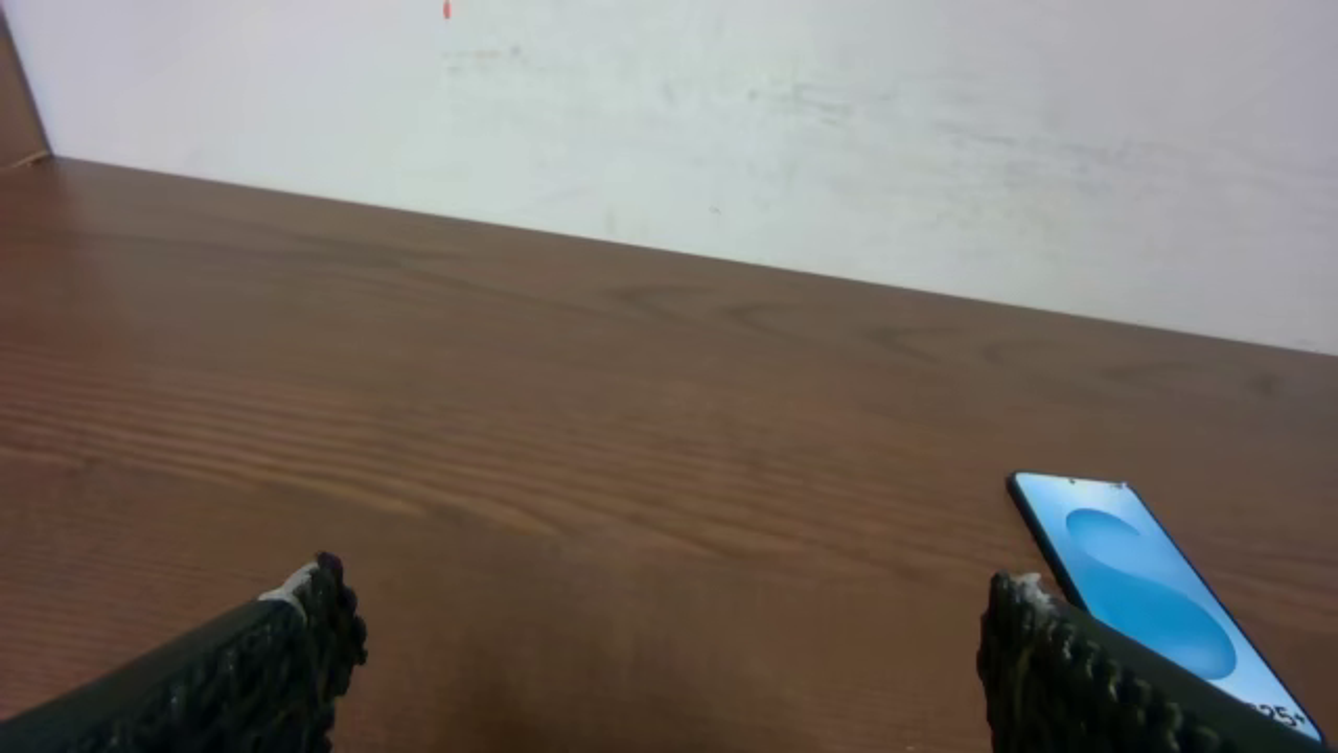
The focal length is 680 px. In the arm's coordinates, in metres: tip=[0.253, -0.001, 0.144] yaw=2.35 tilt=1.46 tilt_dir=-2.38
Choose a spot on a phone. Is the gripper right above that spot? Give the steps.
Phone: at (1125, 576)
Spot straight below the gripper: below the image
Error right in the image ≈ 0.245 m
Error up in the image ≈ 0.166 m
Image right, in the arm's axes = (cos(yaw), sin(yaw)) = (cos(2.35), sin(2.35)) = (-0.703, 0.711)
Image up, in the arm's axes = (-sin(yaw), cos(yaw)) = (-0.711, -0.703)
Move = error right * image right + error up * image up = 0.245 * (-0.703, 0.711) + 0.166 * (-0.711, -0.703) = (-0.290, 0.057) m
New position = tip + move = (0.253, -0.001) + (-0.290, 0.057) = (-0.037, 0.056) m
Length of the move = sqrt((-0.290)^2 + 0.057^2) = 0.296 m
Lined up (within 0.02 m)? 0.296 >= 0.02, so no
